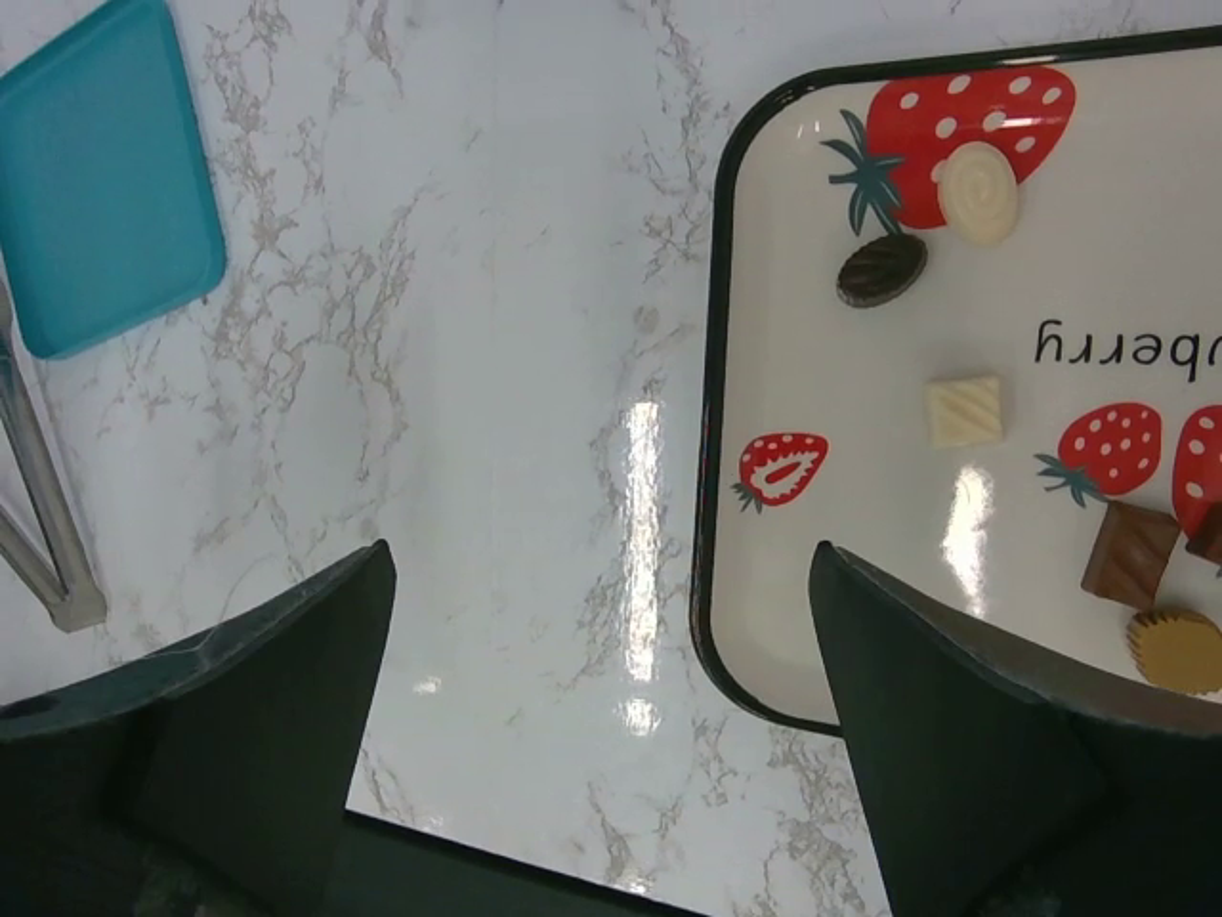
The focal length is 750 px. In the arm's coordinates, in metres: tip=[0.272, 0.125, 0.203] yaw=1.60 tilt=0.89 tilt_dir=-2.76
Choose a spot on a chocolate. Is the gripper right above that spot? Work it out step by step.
Chocolate: pixel (1135, 543)
Spot straight below the gripper: (772, 489)
Offset right in the image ≈ 0.131 m
Offset up in the image ≈ -0.015 m
Image right, in the arm's axes = (cos(yaw), sin(yaw)) = (cos(1.60), sin(1.60)) = (-0.029, 1.000)
Image up, in the arm's axes = (-sin(yaw), cos(yaw)) = (-1.000, -0.029)
Move = offset right × image right + offset up × image up = 0.131 × (-0.029, 1.000) + (-0.015) × (-1.000, -0.029) = (0.011, 0.131) m
New position = tip + move = (0.272, 0.125) + (0.011, 0.131) = (0.283, 0.256) m
Length of the move = √(0.011² + 0.131²) = 0.131 m
Lined up (within 0.02 m)? 0.131 ≥ 0.02, so no
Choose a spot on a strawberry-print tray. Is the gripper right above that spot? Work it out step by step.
Strawberry-print tray: pixel (1093, 310)
Spot straight below the gripper: (772, 489)
Offset right in the image ≈ 0.118 m
Offset up in the image ≈ 0.070 m
Image right, in the arm's axes = (cos(yaw), sin(yaw)) = (cos(1.60), sin(1.60)) = (-0.029, 1.000)
Image up, in the arm's axes = (-sin(yaw), cos(yaw)) = (-1.000, -0.029)
Move = offset right × image right + offset up × image up = 0.118 × (-0.029, 1.000) + 0.070 × (-1.000, -0.029) = (-0.073, 0.116) m
New position = tip + move = (0.272, 0.125) + (-0.073, 0.116) = (0.199, 0.241) m
Length of the move = √((-0.073)² + 0.116²) = 0.137 m
Lined up (within 0.02 m)? 0.137 ≥ 0.02, so no
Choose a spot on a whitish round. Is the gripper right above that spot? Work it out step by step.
Whitish round: pixel (978, 190)
Spot straight below the gripper: (772, 489)
Offset right in the image ≈ 0.078 m
Offset up in the image ≈ 0.114 m
Image right, in the arm's axes = (cos(yaw), sin(yaw)) = (cos(1.60), sin(1.60)) = (-0.029, 1.000)
Image up, in the arm's axes = (-sin(yaw), cos(yaw)) = (-1.000, -0.029)
Move = offset right × image right + offset up × image up = 0.078 × (-0.029, 1.000) + 0.114 × (-1.000, -0.029) = (-0.116, 0.075) m
New position = tip + move = (0.272, 0.125) + (-0.116, 0.075) = (0.156, 0.200) m
Length of the move = √((-0.116)² + 0.075²) = 0.138 m
Lined up (within 0.02 m)? 0.138 ≥ 0.02, so no
